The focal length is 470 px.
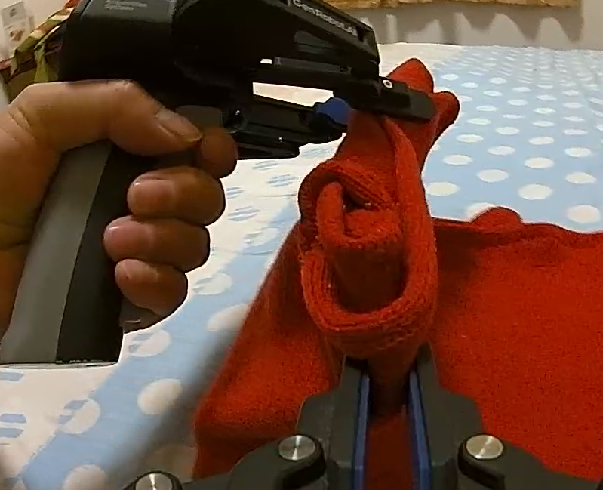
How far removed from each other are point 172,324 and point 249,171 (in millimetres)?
261

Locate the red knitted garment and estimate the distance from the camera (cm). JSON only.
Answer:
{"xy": [567, 322], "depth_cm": 20.6}

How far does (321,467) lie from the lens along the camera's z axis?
0.07m

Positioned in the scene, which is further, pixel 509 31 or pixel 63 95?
pixel 509 31

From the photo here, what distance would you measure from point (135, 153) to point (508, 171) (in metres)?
0.38

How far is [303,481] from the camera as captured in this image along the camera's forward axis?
0.07 m

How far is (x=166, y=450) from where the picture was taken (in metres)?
0.21

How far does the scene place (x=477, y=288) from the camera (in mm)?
251

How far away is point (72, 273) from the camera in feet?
0.43

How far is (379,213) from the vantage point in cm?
12.2

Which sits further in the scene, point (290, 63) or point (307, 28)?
point (290, 63)

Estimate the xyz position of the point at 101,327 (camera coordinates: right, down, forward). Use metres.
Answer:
(-0.063, 0.025, 0.132)

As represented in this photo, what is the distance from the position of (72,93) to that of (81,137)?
1.5 cm

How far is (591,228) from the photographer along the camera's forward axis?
0.31 meters

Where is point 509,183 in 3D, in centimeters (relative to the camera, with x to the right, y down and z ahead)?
(19.1, -5.7, 39.6)

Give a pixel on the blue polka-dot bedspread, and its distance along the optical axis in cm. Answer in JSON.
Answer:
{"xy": [530, 140], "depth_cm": 48.2}

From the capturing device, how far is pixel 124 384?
25.6 cm

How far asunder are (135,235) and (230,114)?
0.07 m

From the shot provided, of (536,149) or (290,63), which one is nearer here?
(290,63)
